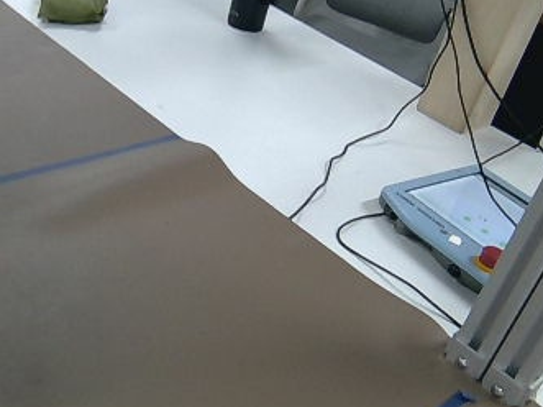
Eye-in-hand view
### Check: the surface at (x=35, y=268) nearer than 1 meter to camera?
Yes

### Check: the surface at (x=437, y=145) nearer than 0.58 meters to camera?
No

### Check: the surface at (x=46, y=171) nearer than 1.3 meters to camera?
Yes

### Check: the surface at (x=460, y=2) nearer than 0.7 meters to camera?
No

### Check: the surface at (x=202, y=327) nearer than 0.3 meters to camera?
No

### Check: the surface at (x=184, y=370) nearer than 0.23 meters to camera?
No

